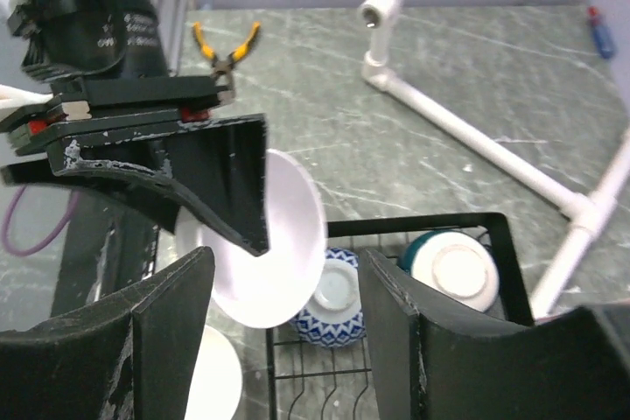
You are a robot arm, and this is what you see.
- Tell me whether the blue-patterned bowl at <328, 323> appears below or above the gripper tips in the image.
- below
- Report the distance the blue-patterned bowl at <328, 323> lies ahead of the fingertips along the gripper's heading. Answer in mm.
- 83 mm
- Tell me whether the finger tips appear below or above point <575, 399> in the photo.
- above
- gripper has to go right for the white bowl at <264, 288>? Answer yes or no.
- no
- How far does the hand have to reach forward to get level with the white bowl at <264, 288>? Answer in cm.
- 4.3 cm
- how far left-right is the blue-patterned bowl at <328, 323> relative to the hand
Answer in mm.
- right 34 mm
